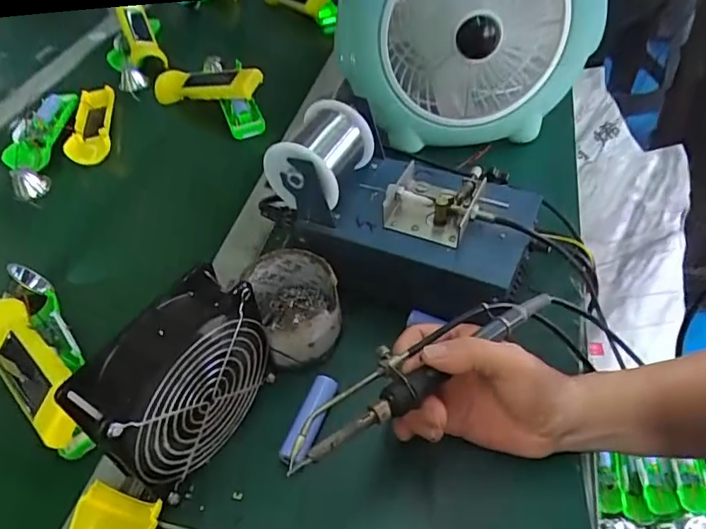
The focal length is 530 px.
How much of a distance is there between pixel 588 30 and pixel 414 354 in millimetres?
430

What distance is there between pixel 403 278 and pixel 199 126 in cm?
41.9

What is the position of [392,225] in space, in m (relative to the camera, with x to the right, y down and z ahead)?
(0.032, -0.031, 0.426)

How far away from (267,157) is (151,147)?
429 mm

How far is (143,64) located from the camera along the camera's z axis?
78.0 centimetres

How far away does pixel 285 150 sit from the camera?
0.391 metres

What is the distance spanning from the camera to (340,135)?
0.440 meters

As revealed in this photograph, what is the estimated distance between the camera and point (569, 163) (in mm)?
704

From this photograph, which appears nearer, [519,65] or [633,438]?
[633,438]

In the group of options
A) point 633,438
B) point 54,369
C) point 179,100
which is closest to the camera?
point 633,438

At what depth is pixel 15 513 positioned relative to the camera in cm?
43.5

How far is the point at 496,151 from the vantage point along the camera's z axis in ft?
2.040

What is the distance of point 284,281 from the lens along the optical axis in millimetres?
461

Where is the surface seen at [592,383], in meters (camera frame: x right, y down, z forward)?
(0.159, 0.079, 0.354)

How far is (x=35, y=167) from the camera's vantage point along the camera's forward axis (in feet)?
2.102

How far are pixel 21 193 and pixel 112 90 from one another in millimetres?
201

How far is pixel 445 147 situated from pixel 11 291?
0.465 metres

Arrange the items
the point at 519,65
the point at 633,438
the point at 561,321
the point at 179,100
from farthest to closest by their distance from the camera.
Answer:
the point at 179,100
the point at 519,65
the point at 561,321
the point at 633,438

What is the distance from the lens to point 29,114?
67.4cm

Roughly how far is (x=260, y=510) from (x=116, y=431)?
0.127 m

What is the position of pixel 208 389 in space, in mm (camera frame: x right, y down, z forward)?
(-92, 80, 340)

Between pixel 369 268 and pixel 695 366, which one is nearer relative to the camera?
pixel 695 366

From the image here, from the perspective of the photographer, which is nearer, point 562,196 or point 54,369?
point 54,369
